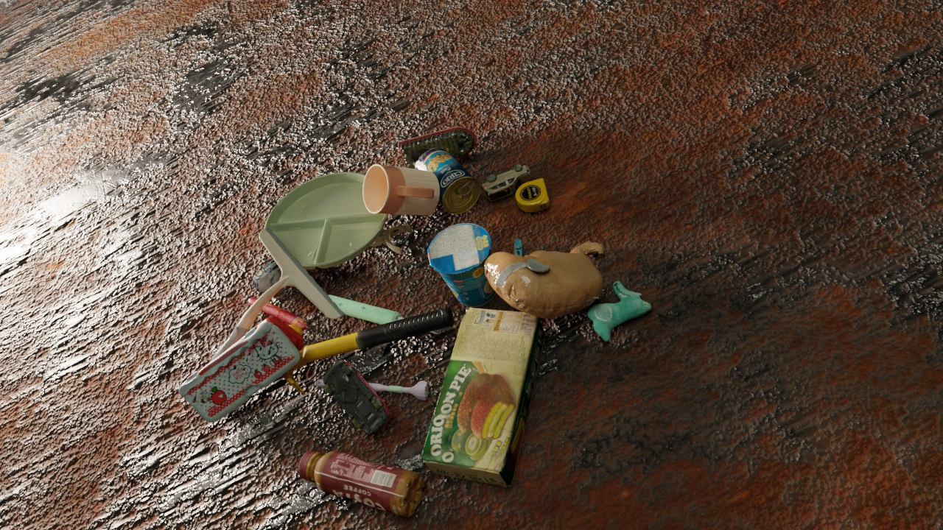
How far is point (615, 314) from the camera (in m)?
0.96
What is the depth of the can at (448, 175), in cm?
120.2
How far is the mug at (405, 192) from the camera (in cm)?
113.7
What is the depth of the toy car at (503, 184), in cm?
118.1
